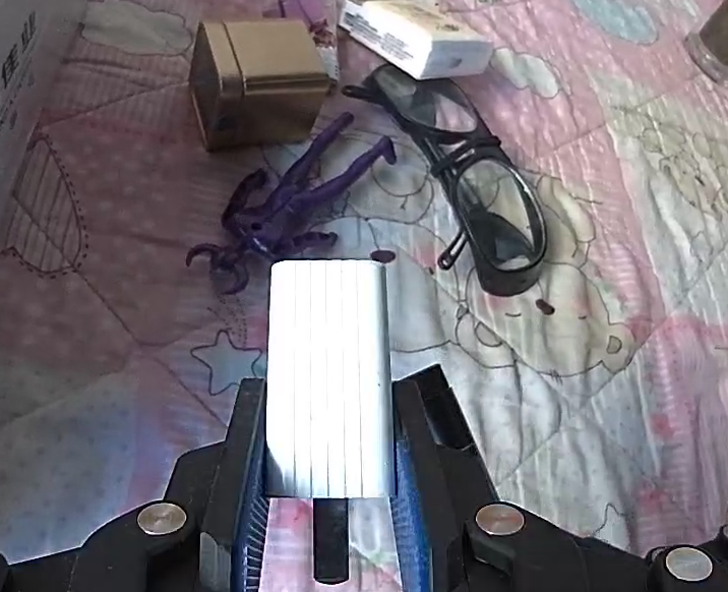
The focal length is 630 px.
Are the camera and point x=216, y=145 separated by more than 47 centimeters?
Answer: no
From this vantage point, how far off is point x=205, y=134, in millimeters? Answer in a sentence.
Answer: The distance between the lens and point x=205, y=134 is 275 millimeters.
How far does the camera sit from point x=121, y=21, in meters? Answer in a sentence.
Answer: The distance between the lens and point x=121, y=21 is 0.294 meters.
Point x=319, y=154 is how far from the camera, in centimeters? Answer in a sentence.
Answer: Looking through the camera, point x=319, y=154 is about 28.9 centimeters away.
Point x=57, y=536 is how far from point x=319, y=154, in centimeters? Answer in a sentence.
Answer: In the real scene, point x=319, y=154 and point x=57, y=536 are separated by 20.1 centimeters, point to point.
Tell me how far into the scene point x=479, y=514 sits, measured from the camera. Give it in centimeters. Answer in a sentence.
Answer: From the viewpoint of this photo, point x=479, y=514 is 8.4 centimeters away.
